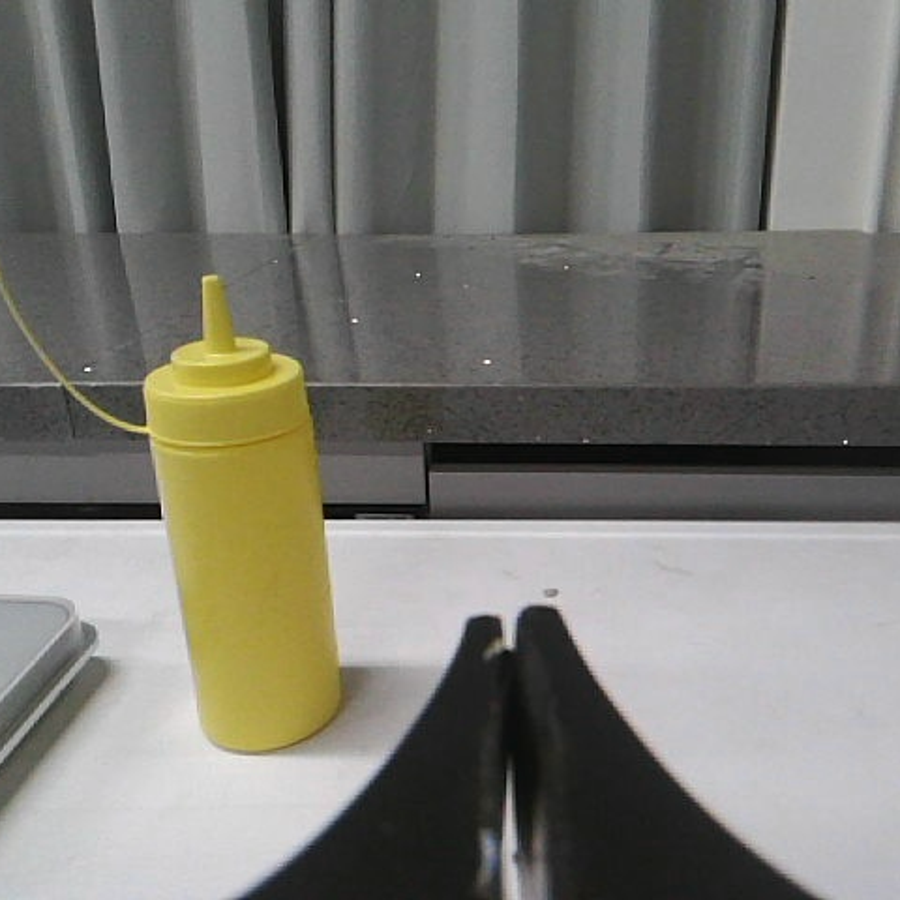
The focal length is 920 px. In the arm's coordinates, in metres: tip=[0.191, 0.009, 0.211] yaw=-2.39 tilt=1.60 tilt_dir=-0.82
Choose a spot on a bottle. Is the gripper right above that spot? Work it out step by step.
Bottle: pixel (252, 544)
Where the gripper would land: below the image
Error right in the image ~ -0.111 m
Error up in the image ~ 0.230 m
Image right, in the arm's axes = (cos(yaw), sin(yaw)) = (cos(-2.39), sin(-2.39)) = (-0.731, -0.683)
Image up, in the arm's axes = (-sin(yaw), cos(yaw)) = (0.683, -0.731)
Move = error right * image right + error up * image up = -0.111 * (-0.731, -0.683) + 0.230 * (0.683, -0.731) = (0.238, -0.092) m
Goal = tip + move = (0.191, 0.009) + (0.238, -0.092) = (0.429, -0.083) m
Length of the move = sqrt(0.238**2 + (-0.092)**2) = 0.255 m
Lined up (within 0.02 m)? 0.255 >= 0.02, so no
